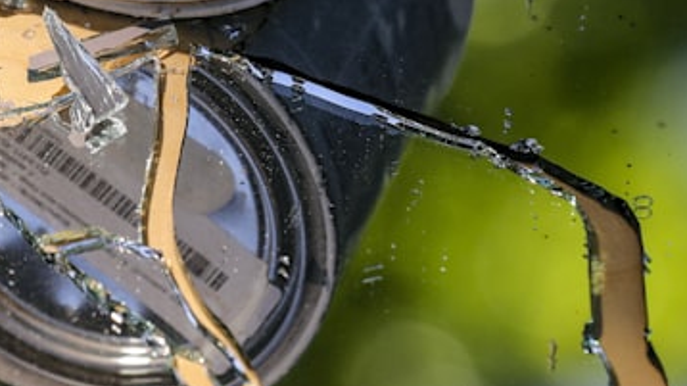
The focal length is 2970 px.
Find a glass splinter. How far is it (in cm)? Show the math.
Position in the image: (87, 89)
Edge pixels: (50, 8), (108, 143)
Size in pixels = sqrt((108 - 50)^2 + (143 - 8)^2) = 147 px
True size ≈ 3.1 cm
Depth = focal length * true size / size in pixels = 2970 * 3.1 / 147 = 62.6 cm
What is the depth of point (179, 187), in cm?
62.1
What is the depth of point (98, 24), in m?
0.65
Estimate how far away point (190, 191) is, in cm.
62.1
